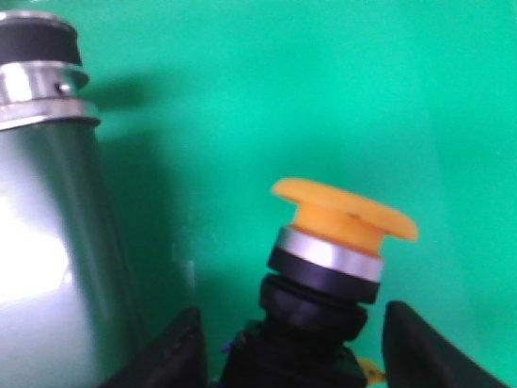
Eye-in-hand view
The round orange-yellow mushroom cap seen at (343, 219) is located 1.3 in from the end effector's fingertips.
